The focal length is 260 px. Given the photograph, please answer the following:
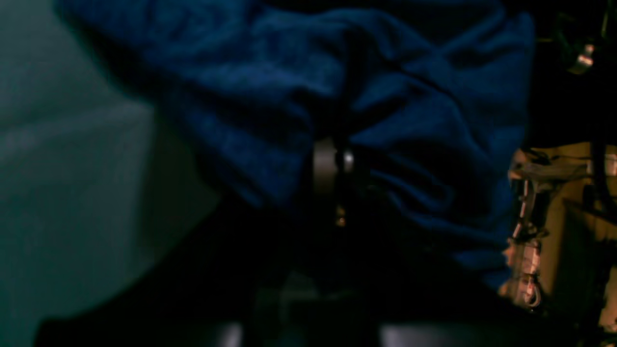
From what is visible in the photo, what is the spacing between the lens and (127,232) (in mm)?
94

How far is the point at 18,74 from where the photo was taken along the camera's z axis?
0.273 ft

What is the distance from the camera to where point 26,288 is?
0.082 m

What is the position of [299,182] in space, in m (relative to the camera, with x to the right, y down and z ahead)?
(-0.005, 0.002, 0.096)

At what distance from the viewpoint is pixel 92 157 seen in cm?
9.0

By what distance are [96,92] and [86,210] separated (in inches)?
1.64

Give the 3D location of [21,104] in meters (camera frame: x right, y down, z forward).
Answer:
(-0.095, -0.023, 0.083)

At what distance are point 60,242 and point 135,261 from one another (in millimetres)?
23

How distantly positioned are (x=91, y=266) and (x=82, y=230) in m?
0.013

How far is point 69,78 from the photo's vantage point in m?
0.089

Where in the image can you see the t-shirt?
(409, 120)

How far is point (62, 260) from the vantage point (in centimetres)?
8.7

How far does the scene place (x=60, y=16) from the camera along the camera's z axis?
0.289ft

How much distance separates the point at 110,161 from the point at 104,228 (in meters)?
0.024

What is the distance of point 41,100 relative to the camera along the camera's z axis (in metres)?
0.085
